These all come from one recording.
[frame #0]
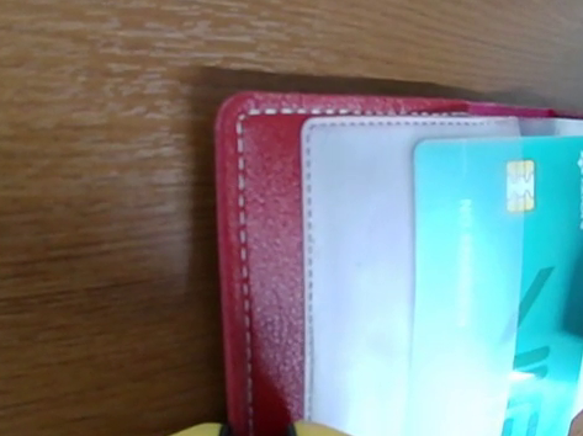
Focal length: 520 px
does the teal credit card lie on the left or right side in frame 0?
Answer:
right
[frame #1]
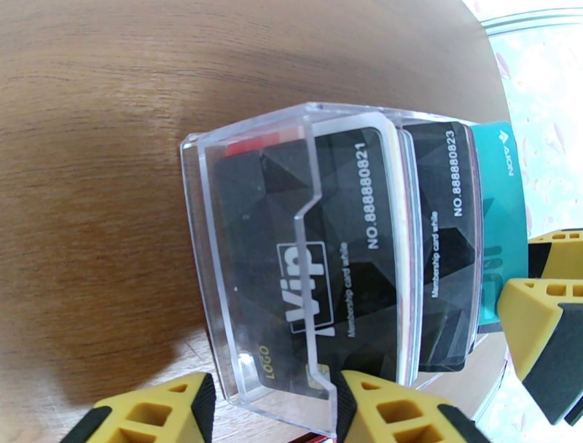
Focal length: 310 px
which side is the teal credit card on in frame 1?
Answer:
right
